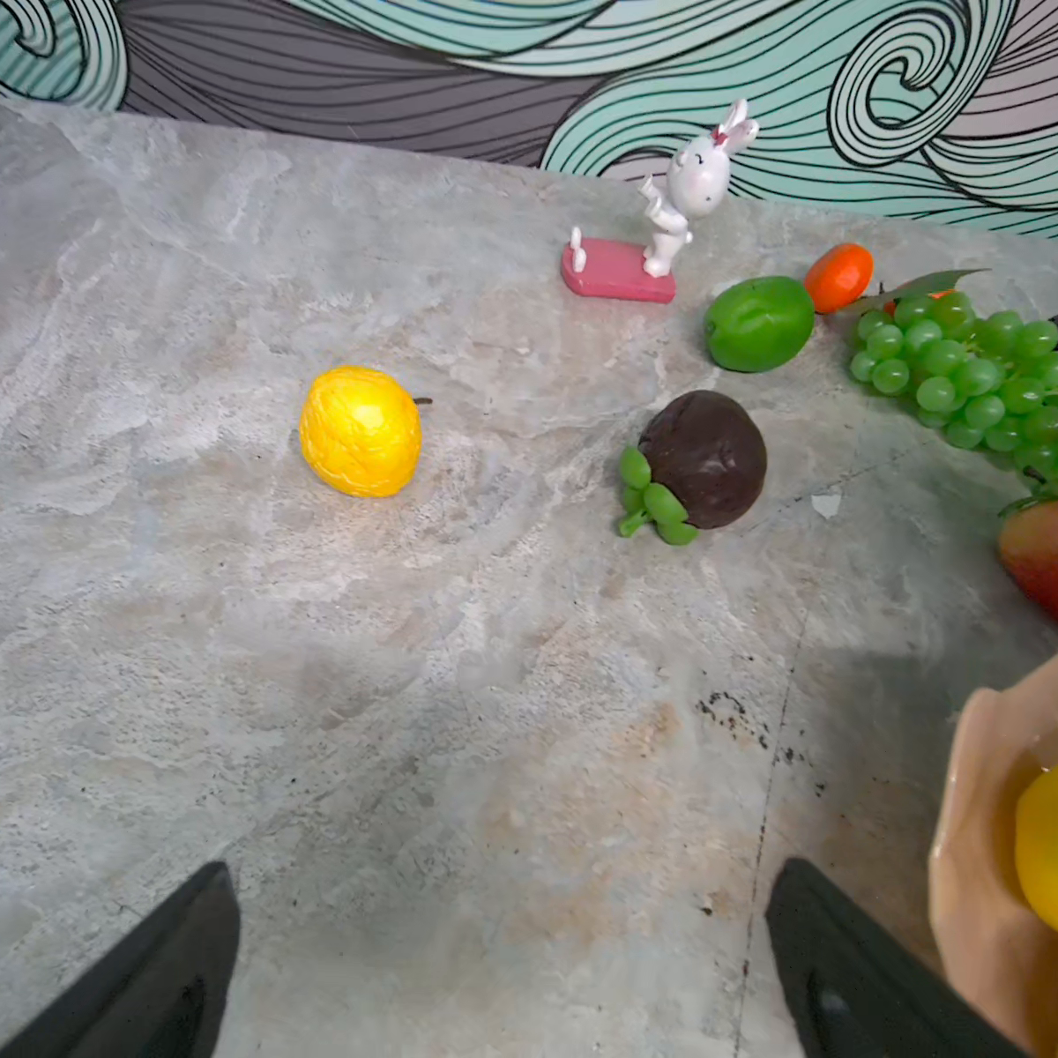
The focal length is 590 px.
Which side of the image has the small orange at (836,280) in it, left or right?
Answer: right
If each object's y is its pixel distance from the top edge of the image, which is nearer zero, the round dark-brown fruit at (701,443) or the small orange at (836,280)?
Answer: the small orange
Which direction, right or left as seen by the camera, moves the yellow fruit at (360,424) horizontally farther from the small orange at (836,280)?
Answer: left
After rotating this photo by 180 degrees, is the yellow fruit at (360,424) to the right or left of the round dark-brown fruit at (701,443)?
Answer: right
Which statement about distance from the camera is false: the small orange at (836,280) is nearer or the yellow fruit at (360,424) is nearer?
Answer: the small orange is nearer
